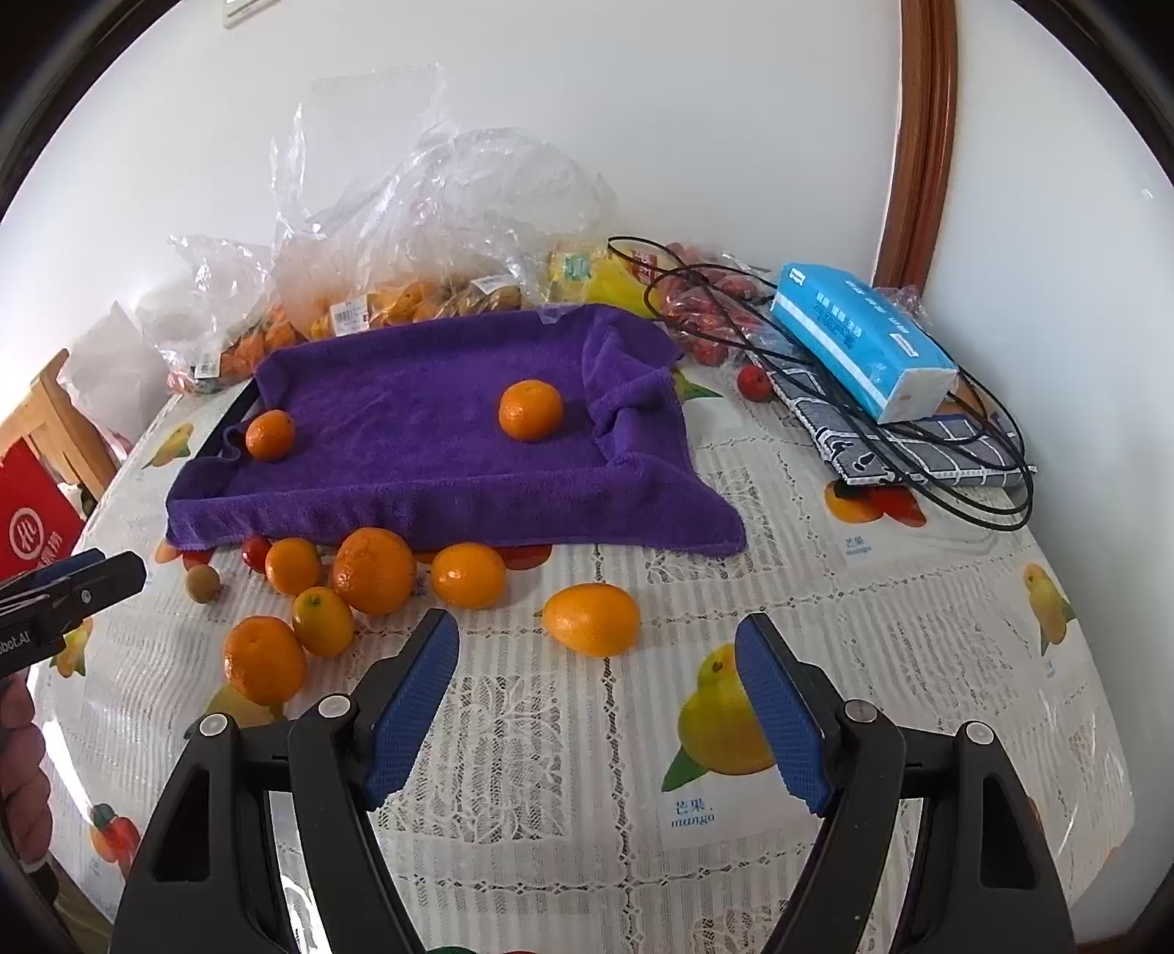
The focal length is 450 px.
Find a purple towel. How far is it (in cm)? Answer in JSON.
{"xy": [439, 434], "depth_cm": 29.5}
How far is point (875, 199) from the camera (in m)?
0.401
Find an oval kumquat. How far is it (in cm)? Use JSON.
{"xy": [591, 618], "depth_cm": 18.1}
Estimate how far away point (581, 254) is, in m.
0.379
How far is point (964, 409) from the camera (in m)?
0.312
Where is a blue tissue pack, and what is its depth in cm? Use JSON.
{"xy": [863, 340], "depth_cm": 27.4}
